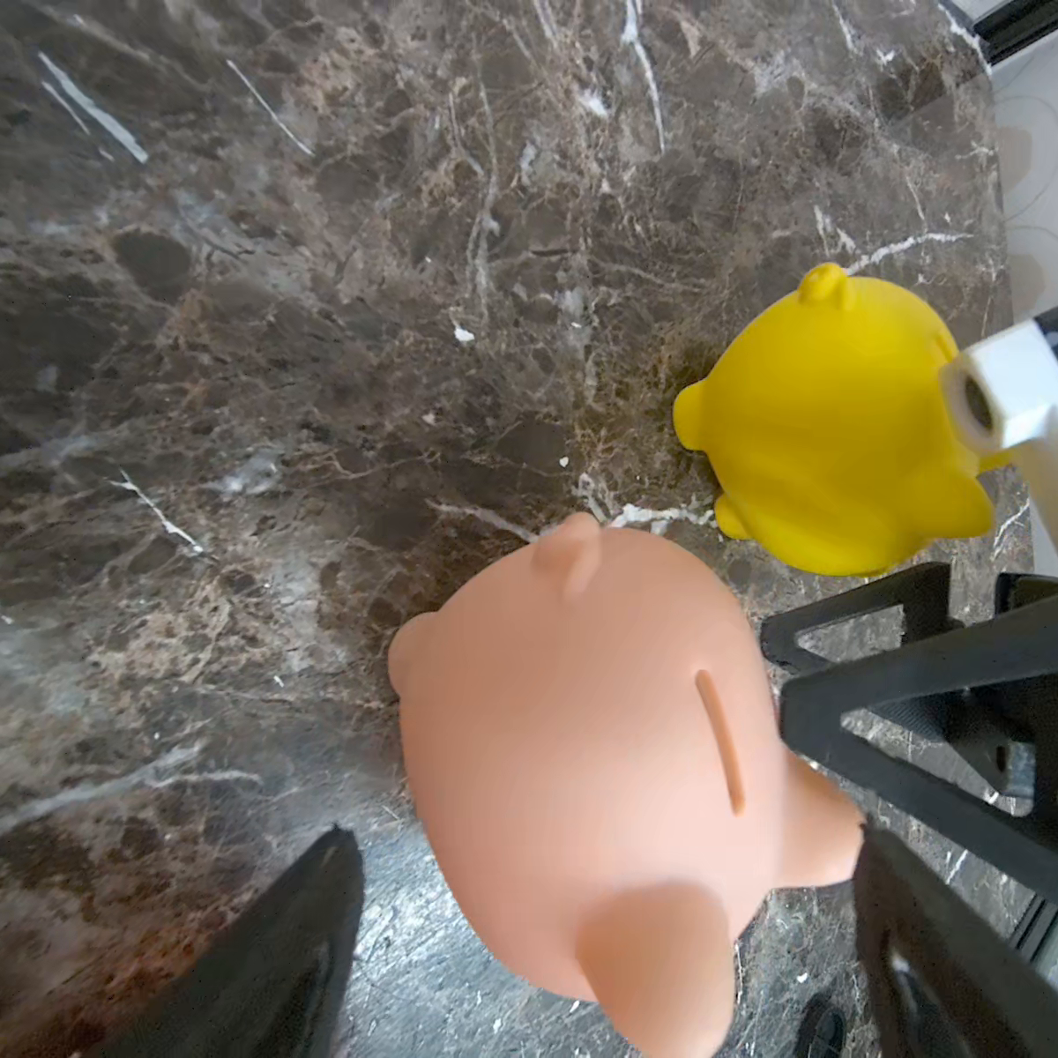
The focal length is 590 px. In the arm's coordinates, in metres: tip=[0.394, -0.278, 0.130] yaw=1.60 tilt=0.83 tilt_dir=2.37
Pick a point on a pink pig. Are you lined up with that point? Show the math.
Pink pig: pixel (616, 799)
Spot straight below the gripper: (493, 795)
Gap right in the picture: about 0.019 m
Gap up in the picture: about -0.001 m
Picture right, in the arm's axes = (cos(yaw), sin(yaw)) = (cos(1.60), sin(1.60)) = (-0.029, 1.000)
Picture up, in the arm's axes = (-sin(yaw), cos(yaw)) = (-1.000, -0.029)
Move = gap right * picture right + gap up * picture up = 0.019 * (-0.029, 1.000) + (-0.001) * (-1.000, -0.029) = (0.000, 0.019) m
Goal = tip + move = (0.394, -0.278) + (0.000, 0.019) = (0.394, -0.259) m
Distance to move = sqrt(0.000^2 + 0.019^2) = 0.019 m
Lined up (within 0.02 m)? 0.019 < 0.02, so yes
